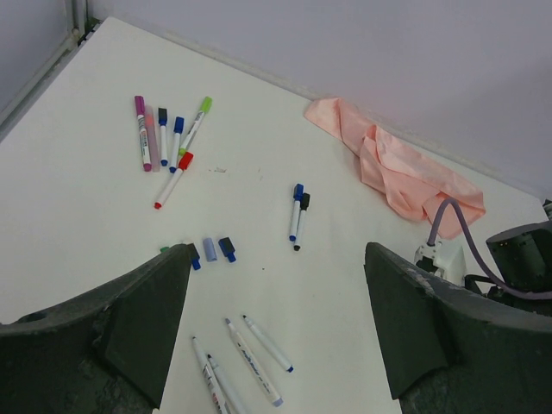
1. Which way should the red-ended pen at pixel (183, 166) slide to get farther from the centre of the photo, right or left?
left
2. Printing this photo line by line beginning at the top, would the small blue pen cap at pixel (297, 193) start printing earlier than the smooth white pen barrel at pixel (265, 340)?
yes
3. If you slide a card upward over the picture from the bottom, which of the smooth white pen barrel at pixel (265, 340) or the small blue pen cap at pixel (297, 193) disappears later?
the small blue pen cap
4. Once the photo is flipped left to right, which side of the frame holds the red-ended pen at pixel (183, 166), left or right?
right
